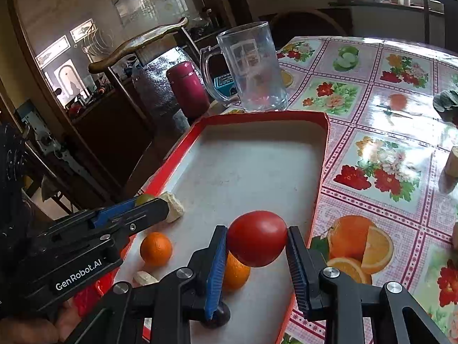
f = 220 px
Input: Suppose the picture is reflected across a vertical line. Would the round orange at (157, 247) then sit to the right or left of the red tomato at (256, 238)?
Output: right
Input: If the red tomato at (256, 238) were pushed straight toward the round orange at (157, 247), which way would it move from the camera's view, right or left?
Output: left
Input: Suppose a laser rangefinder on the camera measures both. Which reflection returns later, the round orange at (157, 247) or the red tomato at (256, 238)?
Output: the round orange
